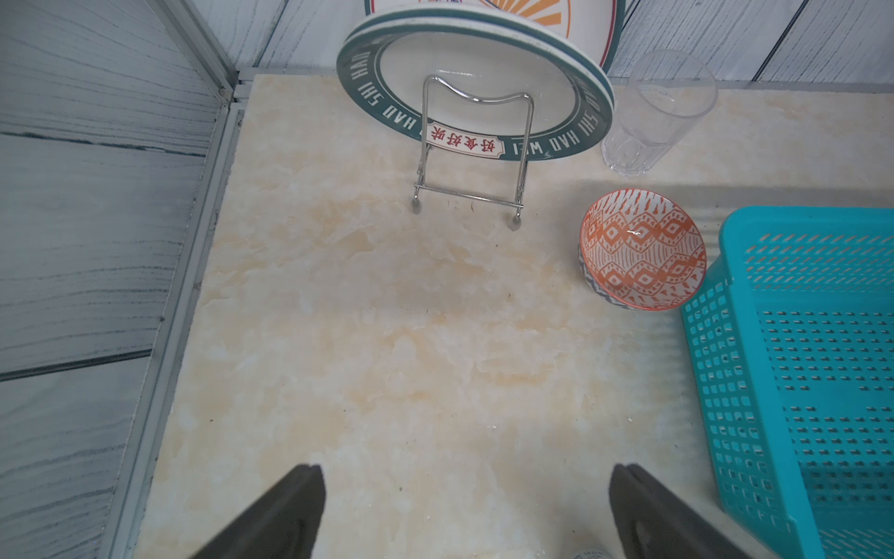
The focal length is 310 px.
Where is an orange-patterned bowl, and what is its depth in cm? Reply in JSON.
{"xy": [640, 249], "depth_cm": 32.9}
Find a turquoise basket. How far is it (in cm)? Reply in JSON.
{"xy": [789, 311], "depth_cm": 32.8}
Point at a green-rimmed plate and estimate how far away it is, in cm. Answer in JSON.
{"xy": [389, 59], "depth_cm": 21.4}
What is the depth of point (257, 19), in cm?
37.9
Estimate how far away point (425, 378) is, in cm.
29.7
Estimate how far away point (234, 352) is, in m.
0.299
